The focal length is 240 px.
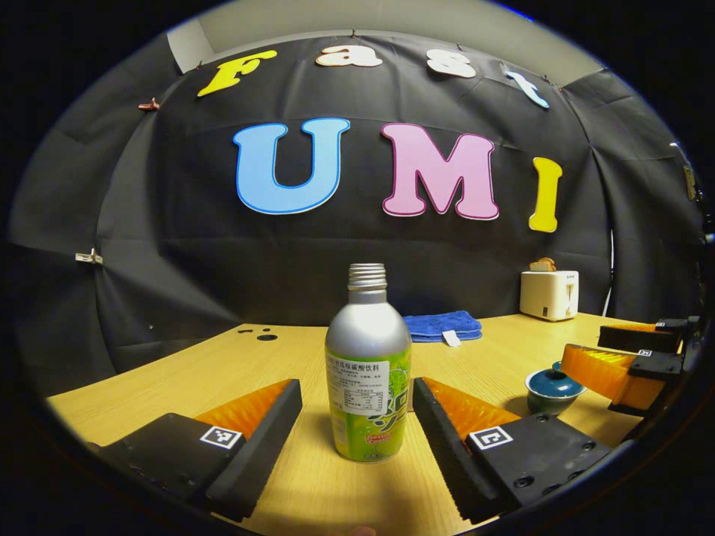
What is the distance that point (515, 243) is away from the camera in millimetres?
643

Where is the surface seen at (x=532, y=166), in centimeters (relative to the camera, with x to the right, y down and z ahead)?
(62.1, -41.5, 60.1)

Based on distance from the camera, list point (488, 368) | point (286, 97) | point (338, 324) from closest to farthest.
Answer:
point (338, 324) → point (488, 368) → point (286, 97)

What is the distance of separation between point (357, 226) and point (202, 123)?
658 millimetres

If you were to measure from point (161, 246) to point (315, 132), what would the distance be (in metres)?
0.59

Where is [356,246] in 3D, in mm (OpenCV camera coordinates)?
(-3, -64, 611)

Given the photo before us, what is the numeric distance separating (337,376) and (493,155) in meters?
0.80

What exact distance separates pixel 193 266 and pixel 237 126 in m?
0.49

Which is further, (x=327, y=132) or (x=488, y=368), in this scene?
(x=327, y=132)

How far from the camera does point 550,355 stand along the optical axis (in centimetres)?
34.3

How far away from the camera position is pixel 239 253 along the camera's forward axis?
0.59 meters

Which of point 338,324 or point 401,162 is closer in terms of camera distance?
point 338,324

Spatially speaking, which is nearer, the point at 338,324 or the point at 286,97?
the point at 338,324

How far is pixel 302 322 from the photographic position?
641mm

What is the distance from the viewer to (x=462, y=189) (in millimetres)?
597

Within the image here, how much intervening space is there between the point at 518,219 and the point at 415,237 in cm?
37.2

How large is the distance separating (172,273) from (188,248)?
0.345ft

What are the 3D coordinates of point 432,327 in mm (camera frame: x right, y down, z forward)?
(194, 175, 576)

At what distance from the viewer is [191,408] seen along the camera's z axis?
20.8 cm

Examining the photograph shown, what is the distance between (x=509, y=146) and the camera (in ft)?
1.91

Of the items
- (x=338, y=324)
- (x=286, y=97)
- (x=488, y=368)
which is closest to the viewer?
(x=338, y=324)

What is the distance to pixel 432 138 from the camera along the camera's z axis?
0.56 m

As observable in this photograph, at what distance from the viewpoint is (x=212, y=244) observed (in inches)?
22.78
